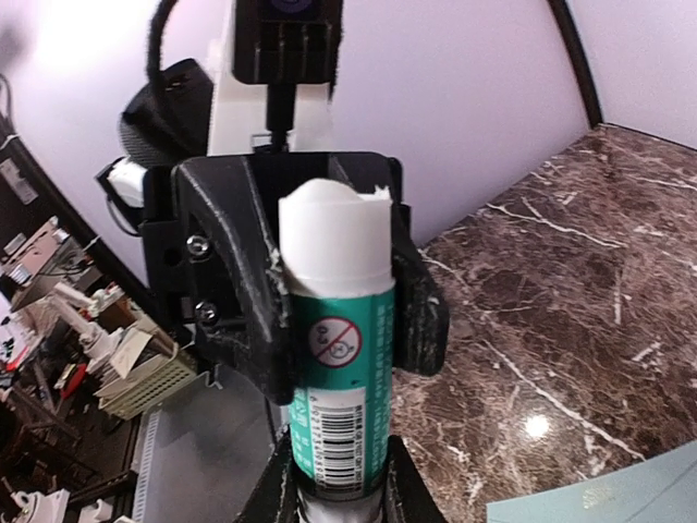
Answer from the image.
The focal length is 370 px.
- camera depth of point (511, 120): 64.4 cm
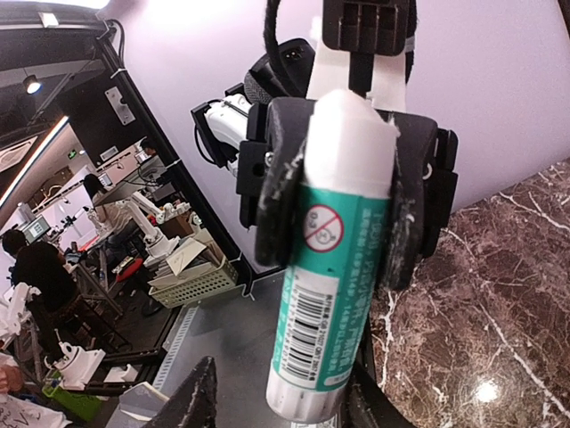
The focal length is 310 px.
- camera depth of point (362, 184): 6.1 cm
